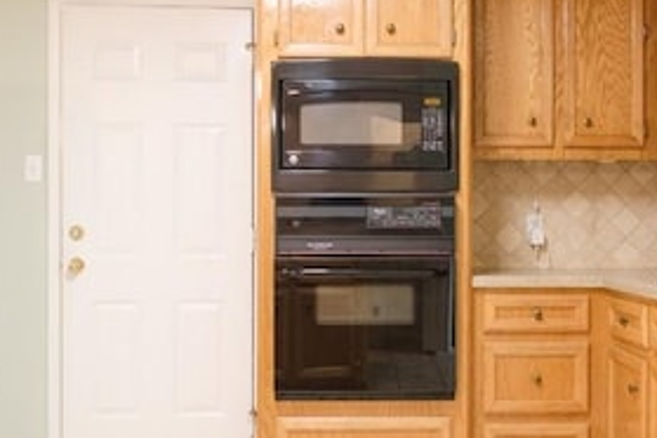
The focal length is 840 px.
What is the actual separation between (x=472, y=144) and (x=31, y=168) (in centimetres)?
189

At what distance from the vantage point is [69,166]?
12.2 feet

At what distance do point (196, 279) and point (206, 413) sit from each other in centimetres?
59

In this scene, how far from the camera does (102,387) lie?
3709 millimetres

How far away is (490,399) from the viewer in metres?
3.13

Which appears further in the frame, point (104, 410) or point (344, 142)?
point (104, 410)

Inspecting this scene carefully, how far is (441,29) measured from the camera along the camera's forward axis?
3.10 metres

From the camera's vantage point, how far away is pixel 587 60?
3.39 meters

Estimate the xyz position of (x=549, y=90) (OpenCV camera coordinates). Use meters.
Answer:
(0.90, -0.52, 3.38)

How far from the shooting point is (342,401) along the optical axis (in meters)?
3.09

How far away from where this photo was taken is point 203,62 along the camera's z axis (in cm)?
371

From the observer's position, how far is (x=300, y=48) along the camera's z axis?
3107 millimetres

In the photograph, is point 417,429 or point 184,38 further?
point 184,38

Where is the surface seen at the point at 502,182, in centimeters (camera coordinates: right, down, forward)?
(76, -16, 365)

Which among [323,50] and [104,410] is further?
[104,410]

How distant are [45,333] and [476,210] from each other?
76.5 inches

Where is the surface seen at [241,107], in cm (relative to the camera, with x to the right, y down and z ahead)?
(-38, -49, 370)

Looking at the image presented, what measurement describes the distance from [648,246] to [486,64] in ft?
3.59

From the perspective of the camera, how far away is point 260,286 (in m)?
3.12

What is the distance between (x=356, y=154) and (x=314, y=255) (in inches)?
15.8

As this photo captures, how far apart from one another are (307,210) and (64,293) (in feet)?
4.18
